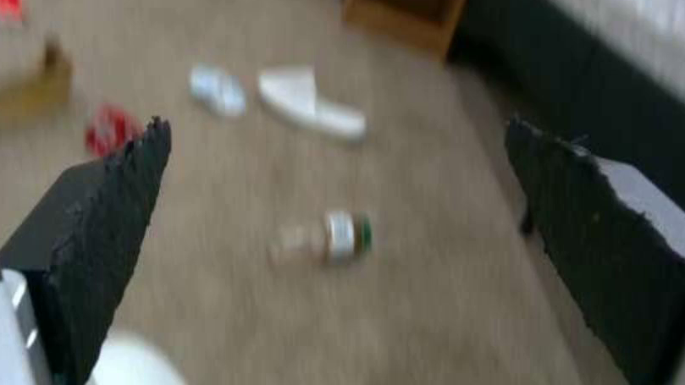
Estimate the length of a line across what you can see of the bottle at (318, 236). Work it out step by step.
Actual size ≈ 15.2 cm
Edges: (278, 237), (371, 236)
Apparent size = √((371 − 278)² + (237 − 236)²) = 93 px
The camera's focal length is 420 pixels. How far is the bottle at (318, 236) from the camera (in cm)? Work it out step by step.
Distance from the camera = focal length × actual size / apparent size = 420 × 15.2 / 93 = 68.6 cm
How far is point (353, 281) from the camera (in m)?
0.658
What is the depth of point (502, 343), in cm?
65.4
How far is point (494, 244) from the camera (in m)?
0.833
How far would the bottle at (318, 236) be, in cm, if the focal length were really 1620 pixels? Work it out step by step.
Distance from the camera = focal length × actual size / apparent size = 1620 × 15.2 / 93 = 264.8 cm
